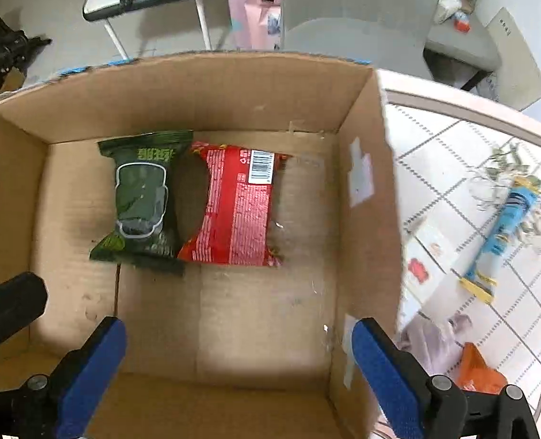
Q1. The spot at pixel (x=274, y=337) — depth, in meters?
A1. 0.249 m

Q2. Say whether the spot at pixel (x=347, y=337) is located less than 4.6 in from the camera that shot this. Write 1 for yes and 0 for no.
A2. 0

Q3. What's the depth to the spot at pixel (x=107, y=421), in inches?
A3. 5.8 in

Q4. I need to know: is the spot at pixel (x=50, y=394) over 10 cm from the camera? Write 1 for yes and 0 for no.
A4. 0

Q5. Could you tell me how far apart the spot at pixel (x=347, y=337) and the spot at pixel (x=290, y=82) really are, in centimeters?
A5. 19.9 cm

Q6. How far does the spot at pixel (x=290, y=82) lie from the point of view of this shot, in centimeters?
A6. 20.1 cm

